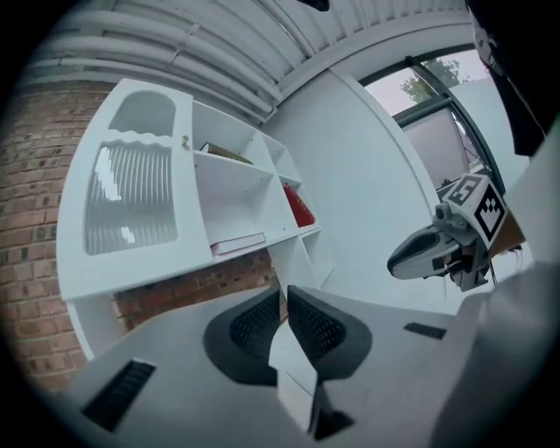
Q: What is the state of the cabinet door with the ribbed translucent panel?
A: Shut
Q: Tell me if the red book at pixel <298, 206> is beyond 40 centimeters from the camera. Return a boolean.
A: True
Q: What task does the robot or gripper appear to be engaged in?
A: It appears to be handling or arranging books at a white shelving unit.
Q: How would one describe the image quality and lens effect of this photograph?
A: The photograph has strong wide-angle distortion with dark, rounded corners and a slightly soft focus.
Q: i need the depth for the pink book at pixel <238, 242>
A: 34.1 centimeters.
